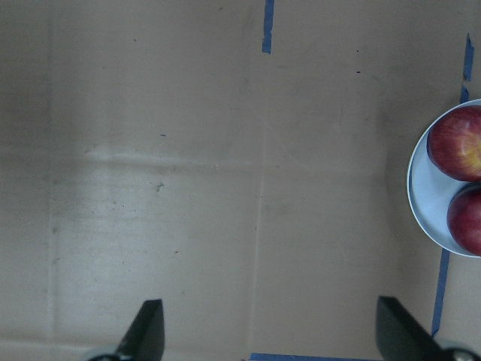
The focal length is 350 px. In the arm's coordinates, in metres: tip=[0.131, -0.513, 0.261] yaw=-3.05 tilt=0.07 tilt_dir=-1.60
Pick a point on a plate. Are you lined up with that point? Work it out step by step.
Plate: pixel (431, 189)
Spot straight below the gripper: (252, 223)
Error right in the image ≈ 0.208 m
Error up in the image ≈ 0.035 m
Image right, in the arm's axes = (cos(yaw), sin(yaw)) = (cos(-3.05), sin(-3.05)) = (-0.996, -0.091)
Image up, in the arm's axes = (-sin(yaw), cos(yaw)) = (0.091, -0.996)
Move = error right * image right + error up * image up = 0.208 * (-0.996, -0.091) + 0.035 * (0.091, -0.996) = (-0.204, -0.054) m
New position = tip + move = (0.131, -0.513) + (-0.204, -0.054) = (-0.073, -0.567) m
Length of the move = sqrt((-0.204)^2 + (-0.054)^2) = 0.211 m
Lined up (within 0.02 m)? 0.211 >= 0.02, so no
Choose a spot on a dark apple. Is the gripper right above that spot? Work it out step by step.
Dark apple: pixel (455, 135)
Spot straight below the gripper: (252, 223)
Error right in the image ≈ 0.199 m
Error up in the image ≈ 0.091 m
Image right, in the arm's axes = (cos(yaw), sin(yaw)) = (cos(-3.05), sin(-3.05)) = (-0.996, -0.091)
Image up, in the arm's axes = (-sin(yaw), cos(yaw)) = (0.091, -0.996)
Move = error right * image right + error up * image up = 0.199 * (-0.996, -0.091) + 0.091 * (0.091, -0.996) = (-0.190, -0.109) m
New position = tip + move = (0.131, -0.513) + (-0.190, -0.109) = (-0.059, -0.622) m
Length of the move = sqrt((-0.190)^2 + (-0.109)^2) = 0.219 m
Lined up (within 0.02 m)? 0.219 >= 0.02, so no
